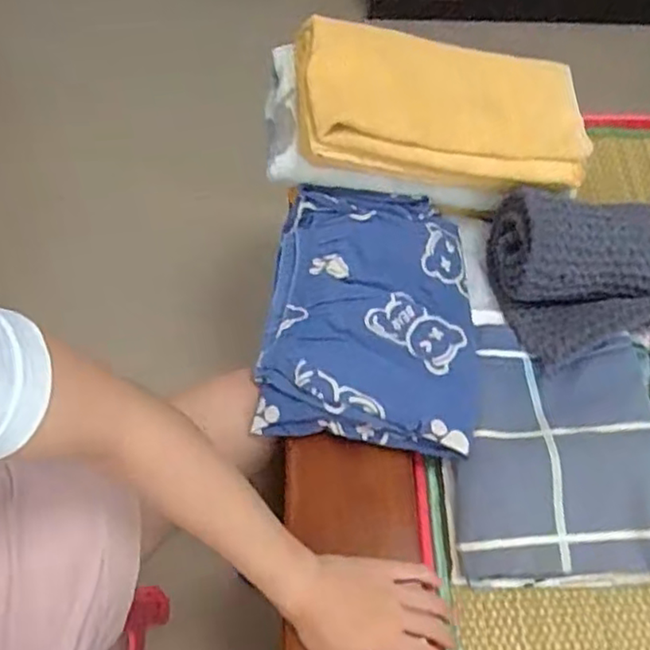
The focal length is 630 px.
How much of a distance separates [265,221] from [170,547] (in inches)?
21.63

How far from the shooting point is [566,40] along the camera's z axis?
1.778 meters

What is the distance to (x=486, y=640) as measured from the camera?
1.790ft

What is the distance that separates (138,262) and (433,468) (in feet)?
2.023

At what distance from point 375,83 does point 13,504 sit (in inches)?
19.79

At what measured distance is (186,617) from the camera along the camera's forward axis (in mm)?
1008

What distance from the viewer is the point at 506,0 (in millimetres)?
1652

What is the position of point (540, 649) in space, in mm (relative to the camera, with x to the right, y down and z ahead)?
(189, 284, 548)

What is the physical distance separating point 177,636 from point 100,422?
2.485ft

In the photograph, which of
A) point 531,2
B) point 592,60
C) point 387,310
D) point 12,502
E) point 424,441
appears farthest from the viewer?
point 592,60

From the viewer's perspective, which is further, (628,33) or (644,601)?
(628,33)

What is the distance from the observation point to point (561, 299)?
66.9 centimetres

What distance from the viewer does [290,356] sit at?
58.4 centimetres

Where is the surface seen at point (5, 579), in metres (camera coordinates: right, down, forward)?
(-0.235, 0.187, 0.468)

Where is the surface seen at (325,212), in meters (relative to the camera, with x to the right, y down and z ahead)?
(0.000, -0.119, 0.664)

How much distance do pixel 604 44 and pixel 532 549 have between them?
5.635ft

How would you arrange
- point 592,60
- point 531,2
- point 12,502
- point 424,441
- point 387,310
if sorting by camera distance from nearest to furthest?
point 12,502 < point 424,441 < point 387,310 < point 531,2 < point 592,60

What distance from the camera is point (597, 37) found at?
1774 millimetres

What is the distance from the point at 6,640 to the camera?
452mm

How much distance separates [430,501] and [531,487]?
9.3 centimetres

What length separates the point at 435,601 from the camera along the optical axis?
0.535 meters

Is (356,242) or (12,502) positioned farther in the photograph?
(356,242)

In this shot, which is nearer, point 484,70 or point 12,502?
point 12,502
